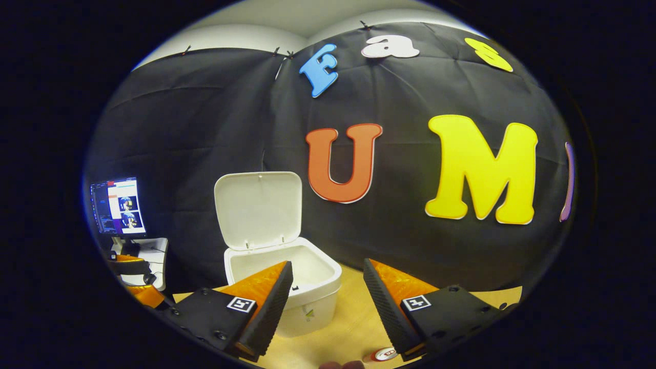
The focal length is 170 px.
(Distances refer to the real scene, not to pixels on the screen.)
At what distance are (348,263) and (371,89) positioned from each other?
29.01 inches

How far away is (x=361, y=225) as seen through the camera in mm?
529

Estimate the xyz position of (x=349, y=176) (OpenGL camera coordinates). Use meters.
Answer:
(0.070, 0.051, -0.548)

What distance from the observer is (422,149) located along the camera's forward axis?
1.263 ft

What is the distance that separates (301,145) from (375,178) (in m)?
0.380

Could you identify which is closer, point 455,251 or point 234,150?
point 455,251

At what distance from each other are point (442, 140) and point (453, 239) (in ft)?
1.011

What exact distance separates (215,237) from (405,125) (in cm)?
113.8

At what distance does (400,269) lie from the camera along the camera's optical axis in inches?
17.87

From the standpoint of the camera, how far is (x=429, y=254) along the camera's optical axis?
15.23 inches

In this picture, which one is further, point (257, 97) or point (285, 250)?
point (257, 97)

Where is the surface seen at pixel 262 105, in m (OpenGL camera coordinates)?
(-0.396, 0.568, -0.800)

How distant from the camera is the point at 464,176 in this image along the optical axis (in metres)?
0.312

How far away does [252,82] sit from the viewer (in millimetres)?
719

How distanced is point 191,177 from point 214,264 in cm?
64.0

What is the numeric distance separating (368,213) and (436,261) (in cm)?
29.0

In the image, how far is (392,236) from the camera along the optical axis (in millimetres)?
462

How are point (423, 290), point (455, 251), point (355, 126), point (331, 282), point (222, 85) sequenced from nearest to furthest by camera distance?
1. point (423, 290)
2. point (331, 282)
3. point (455, 251)
4. point (355, 126)
5. point (222, 85)

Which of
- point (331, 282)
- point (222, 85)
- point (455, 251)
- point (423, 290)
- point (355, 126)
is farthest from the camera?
point (222, 85)

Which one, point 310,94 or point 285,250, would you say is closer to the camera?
point 285,250

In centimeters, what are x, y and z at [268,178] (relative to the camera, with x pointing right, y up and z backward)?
(-13.0, 2.8, -33.7)

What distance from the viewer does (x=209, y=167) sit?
0.709 meters

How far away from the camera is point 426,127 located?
0.368 meters
